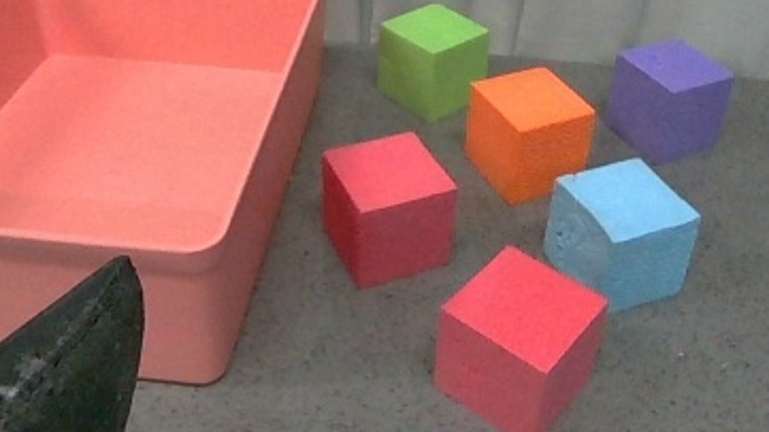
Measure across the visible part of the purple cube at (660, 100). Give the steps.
Real size ≈ 8.1 cm
Edge pixels: (611, 88), (723, 116)
Size in the image = √((723 - 611)² + (116 - 88)²) = 115 px
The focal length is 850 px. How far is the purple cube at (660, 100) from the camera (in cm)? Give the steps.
Distance from the camera = focal length × real size / size in the image = 850 × 8.1 / 115 = 59.9 cm
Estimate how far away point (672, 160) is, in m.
0.615
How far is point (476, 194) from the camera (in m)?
0.570
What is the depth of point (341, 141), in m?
0.611
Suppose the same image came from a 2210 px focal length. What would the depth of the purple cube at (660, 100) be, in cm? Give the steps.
Distance from the camera = focal length × real size / size in the image = 2210 × 8.1 / 115 = 155.7 cm
